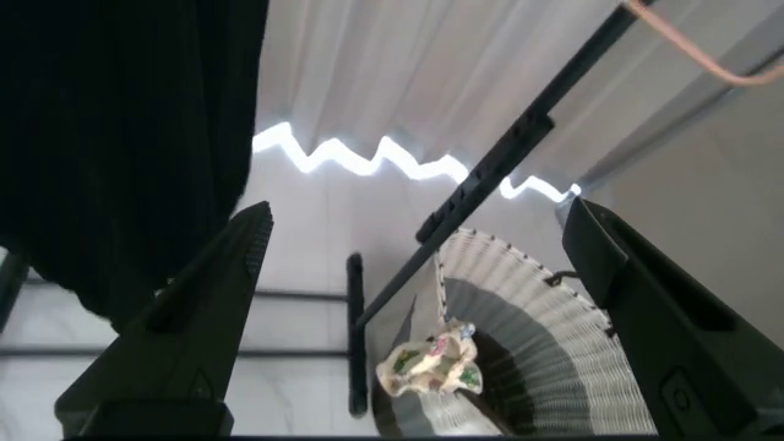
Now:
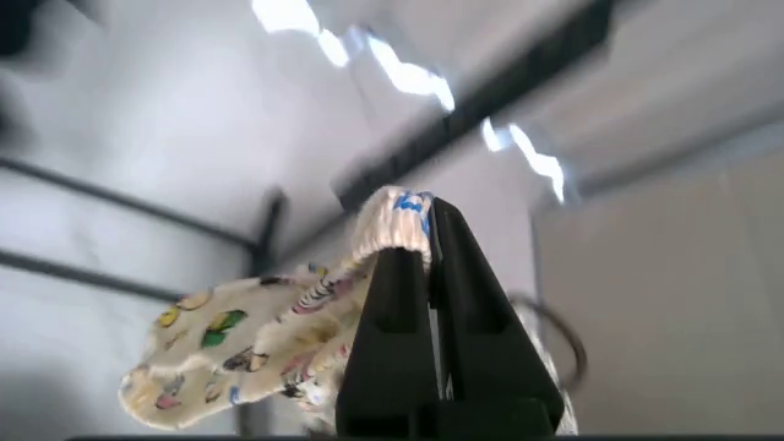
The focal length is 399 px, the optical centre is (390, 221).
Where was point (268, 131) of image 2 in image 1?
[330, 210]
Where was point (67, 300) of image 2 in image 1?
[239, 374]
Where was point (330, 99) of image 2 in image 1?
[365, 171]
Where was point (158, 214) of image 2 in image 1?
[276, 296]
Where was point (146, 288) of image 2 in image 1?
[286, 352]
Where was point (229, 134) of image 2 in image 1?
[304, 221]
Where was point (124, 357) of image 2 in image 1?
[288, 405]
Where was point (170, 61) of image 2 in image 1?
[248, 182]
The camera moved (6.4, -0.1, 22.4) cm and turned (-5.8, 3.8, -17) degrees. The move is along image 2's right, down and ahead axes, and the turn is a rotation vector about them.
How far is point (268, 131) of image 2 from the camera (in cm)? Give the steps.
Match in image 1: (330, 210)
Lens distortion: small
With the camera's turn undone = (330, 210) rotated by (5.8, -3.8, 17) degrees = (314, 148)
Disparity in x = 314 - 268 = 46 px
Pixels from centre = 314 - 390 = -76 px
Depth = (focal length · move right - pixels from centre · move ahead) / disparity = (399 · 6.4 - (-76) · 22.4) / 46 = (2553.6 - (-1702.4)) / 46 = 4256 / 46 = 92.5 cm
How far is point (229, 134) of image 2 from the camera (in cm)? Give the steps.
Match in image 1: (304, 221)
Lens distortion: small
With the camera's turn undone = (304, 221) rotated by (5.8, -3.8, 17) degrees = (285, 151)
Disparity in x = 285 - 229 = 56 px
Pixels from centre = 285 - 390 = -105 px
Depth = (focal length · move right - pixels from centre · move ahead) / disparity = (399 · 6.4 - (-105) · 22.4) / 56 = (2553.6 - (-2352)) / 56 = 4905.6 / 56 = 87.6 cm
